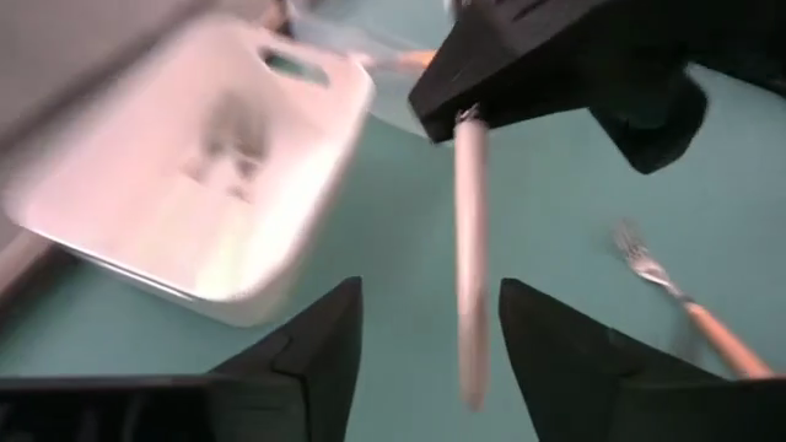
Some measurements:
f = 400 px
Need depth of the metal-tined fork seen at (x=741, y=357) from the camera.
29.6 cm

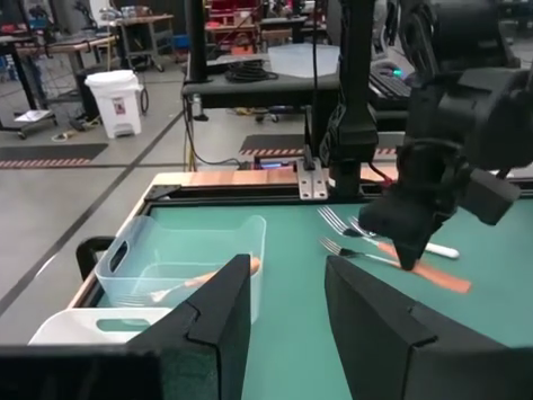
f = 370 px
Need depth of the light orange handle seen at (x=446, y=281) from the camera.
47.5 cm

